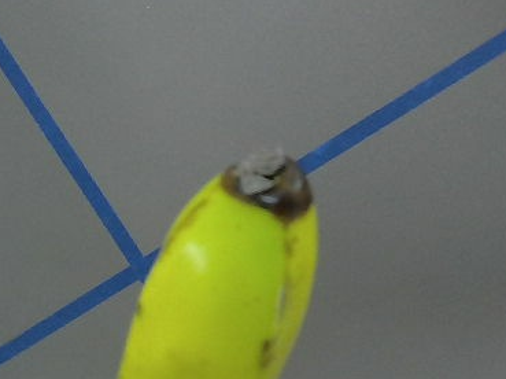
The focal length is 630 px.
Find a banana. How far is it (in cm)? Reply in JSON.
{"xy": [225, 293], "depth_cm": 11.0}
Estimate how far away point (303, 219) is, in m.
0.11
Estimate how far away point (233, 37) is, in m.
0.36
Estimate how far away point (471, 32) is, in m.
0.34
